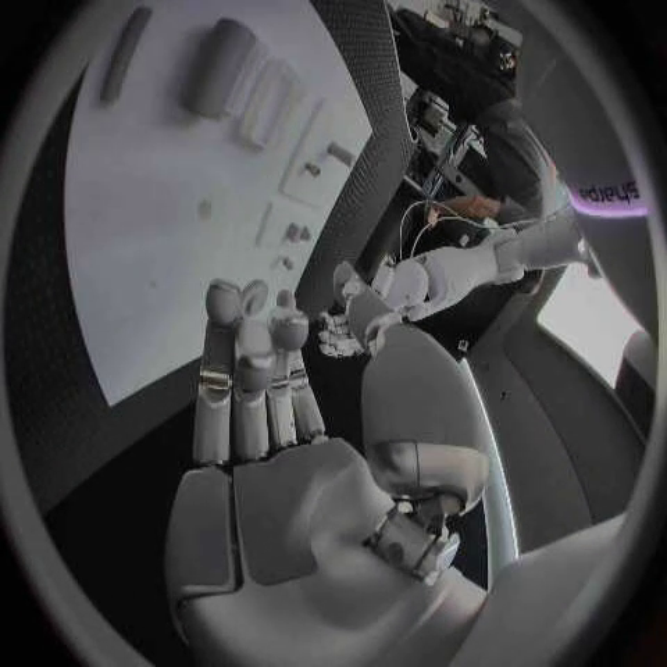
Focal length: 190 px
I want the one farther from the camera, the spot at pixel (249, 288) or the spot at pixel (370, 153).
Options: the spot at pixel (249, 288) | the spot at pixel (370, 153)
the spot at pixel (370, 153)
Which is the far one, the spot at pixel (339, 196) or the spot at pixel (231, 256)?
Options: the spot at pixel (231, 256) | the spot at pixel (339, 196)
the spot at pixel (339, 196)
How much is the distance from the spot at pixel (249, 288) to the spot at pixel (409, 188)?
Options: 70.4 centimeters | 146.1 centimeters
146.1 centimeters
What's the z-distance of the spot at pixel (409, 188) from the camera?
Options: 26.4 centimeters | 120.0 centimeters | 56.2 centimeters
120.0 centimeters
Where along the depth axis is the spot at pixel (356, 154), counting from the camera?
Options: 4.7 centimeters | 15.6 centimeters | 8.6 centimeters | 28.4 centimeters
28.4 centimeters
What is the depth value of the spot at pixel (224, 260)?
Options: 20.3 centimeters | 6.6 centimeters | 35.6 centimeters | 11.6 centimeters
20.3 centimeters
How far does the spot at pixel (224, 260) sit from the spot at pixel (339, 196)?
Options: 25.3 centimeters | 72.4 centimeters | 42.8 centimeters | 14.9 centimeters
25.3 centimeters
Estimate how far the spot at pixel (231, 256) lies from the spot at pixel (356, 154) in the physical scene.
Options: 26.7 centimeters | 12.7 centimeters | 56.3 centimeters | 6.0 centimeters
26.7 centimeters
